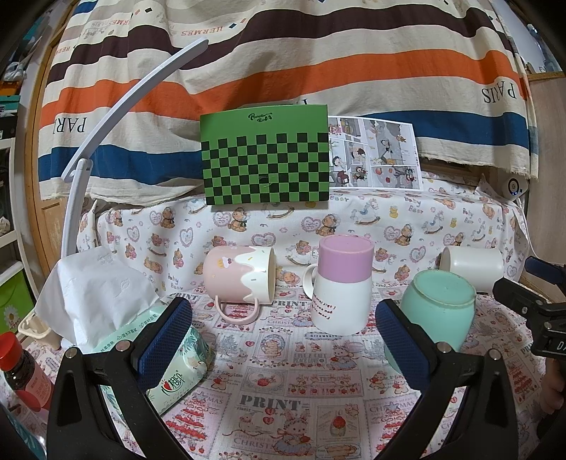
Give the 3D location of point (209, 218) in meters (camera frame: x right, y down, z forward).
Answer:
(-0.108, -0.027, 0.313)

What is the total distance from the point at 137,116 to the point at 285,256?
352 mm

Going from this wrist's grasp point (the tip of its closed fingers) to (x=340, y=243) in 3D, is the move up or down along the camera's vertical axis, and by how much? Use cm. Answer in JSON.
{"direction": "up", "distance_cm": 2.7}

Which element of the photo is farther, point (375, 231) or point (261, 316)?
point (375, 231)

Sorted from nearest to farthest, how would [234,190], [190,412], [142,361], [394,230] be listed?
[142,361] < [190,412] < [234,190] < [394,230]

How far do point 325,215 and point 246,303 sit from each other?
0.17 m

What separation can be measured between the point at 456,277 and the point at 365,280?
0.343 feet

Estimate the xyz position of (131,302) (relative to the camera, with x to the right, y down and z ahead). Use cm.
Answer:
(-14.0, 6.2, 16.0)

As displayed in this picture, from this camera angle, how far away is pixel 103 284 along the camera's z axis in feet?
0.47

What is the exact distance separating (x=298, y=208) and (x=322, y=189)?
0.152ft

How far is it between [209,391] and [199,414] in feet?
0.09

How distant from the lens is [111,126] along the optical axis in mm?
162

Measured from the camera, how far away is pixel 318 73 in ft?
1.14

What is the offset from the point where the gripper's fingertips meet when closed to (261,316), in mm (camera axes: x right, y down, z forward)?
(-26, 72, 147)

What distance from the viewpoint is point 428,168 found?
386 millimetres

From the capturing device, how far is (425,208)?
0.29 metres

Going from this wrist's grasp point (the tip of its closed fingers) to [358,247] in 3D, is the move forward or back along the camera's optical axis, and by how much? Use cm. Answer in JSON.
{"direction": "forward", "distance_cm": 9.0}

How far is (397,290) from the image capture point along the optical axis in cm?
31.0

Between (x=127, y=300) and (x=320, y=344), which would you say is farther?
(x=320, y=344)

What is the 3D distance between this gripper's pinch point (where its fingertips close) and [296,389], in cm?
11.3

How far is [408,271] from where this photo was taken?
33.3cm

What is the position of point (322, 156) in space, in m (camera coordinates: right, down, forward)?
(0.053, -0.102, 0.264)

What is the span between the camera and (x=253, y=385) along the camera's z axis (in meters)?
0.17

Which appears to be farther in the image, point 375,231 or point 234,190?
point 375,231

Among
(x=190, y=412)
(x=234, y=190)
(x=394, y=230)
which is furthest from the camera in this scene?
(x=394, y=230)

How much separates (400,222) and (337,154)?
174mm

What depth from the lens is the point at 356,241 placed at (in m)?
0.24
